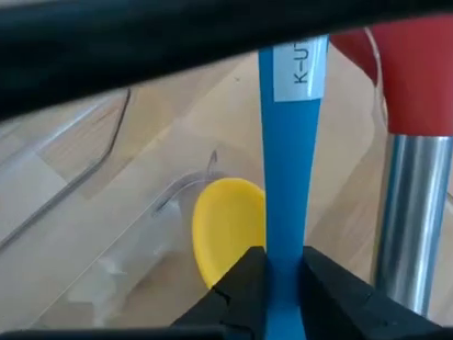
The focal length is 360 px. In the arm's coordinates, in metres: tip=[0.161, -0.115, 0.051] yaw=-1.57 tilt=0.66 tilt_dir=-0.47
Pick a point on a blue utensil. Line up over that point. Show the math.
Blue utensil: at (289, 165)
Spot straight below the gripper: (229, 270)
Error right in the picture ≈ -0.007 m, ignoring height (the point only appears right of the landing spot because of the viewpoint)
Error up in the picture ≈ 0.024 m
Picture right, in the arm's axes = (cos(yaw), sin(yaw)) = (cos(-1.57), sin(-1.57)) = (0.001, -1.000)
Picture up, in the arm's axes = (-sin(yaw), cos(yaw)) = (1.000, 0.001)
Move = error right × picture right + error up × picture up = -0.007 × (0.001, -1.000) + 0.024 × (1.000, 0.001) = (0.024, 0.007) m
New position = tip + move = (0.161, -0.115) + (0.024, 0.007) = (0.185, -0.108) m
Length of the move = √(0.024² + 0.007²) = 0.025 m
Lined up already (within 0.02 m)? 0.025 ≥ 0.02, so no
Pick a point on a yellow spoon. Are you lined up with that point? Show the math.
Yellow spoon: at (226, 225)
Spot straight below the gripper: (229, 270)
Error right in the picture ≈ -0.006 m
Error up in the picture ≈ 0.018 m
Picture right, in the arm's axes = (cos(yaw), sin(yaw)) = (cos(-1.57), sin(-1.57)) = (0.001, -1.000)
Picture up, in the arm's axes = (-sin(yaw), cos(yaw)) = (1.000, 0.001)
Move = error right × picture right + error up × picture up = -0.006 × (0.001, -1.000) + 0.018 × (1.000, 0.001) = (0.018, 0.006) m
New position = tip + move = (0.161, -0.115) + (0.018, 0.006) = (0.179, -0.109) m
Length of the move = √(0.018² + 0.006²) = 0.019 m
Lined up (within 0.02 m)? 0.019 < 0.02, so yes
